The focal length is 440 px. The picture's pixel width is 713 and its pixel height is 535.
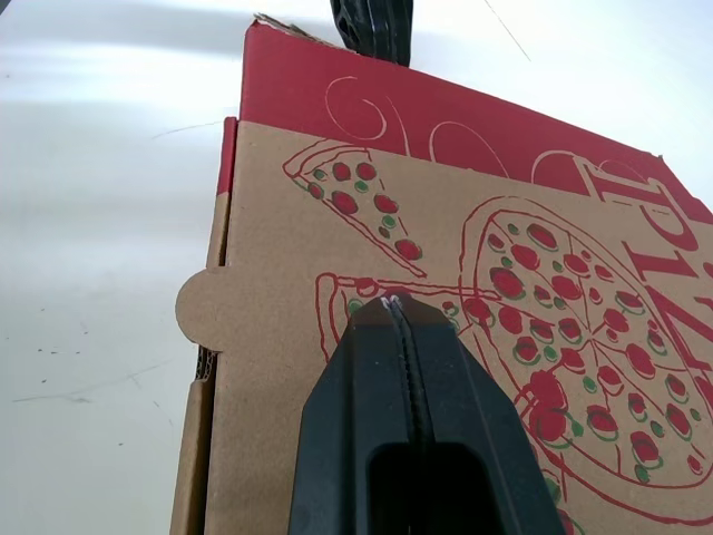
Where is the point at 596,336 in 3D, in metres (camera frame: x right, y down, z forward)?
(0.071, 0.019, 0.128)

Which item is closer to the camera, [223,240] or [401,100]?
[223,240]

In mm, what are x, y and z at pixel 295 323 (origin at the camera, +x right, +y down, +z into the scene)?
(-14, 12, 97)

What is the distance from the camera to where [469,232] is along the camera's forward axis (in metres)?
0.13

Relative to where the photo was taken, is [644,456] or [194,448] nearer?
[194,448]

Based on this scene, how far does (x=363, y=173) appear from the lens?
129mm

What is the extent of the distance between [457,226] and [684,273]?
0.322 feet

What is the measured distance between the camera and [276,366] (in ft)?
0.30

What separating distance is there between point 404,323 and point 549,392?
0.176ft

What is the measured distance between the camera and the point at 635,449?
10.9 centimetres

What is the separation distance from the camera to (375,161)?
0.13m

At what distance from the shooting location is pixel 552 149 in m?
0.18

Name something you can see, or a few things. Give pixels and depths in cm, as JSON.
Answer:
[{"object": "lid", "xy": [335, 280], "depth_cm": 10.7}]

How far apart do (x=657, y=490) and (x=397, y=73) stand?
5.94 inches

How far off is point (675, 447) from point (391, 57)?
0.563 feet

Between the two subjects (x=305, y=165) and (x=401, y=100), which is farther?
(x=401, y=100)

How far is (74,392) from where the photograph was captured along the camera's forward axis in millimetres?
153

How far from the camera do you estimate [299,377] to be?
0.09m
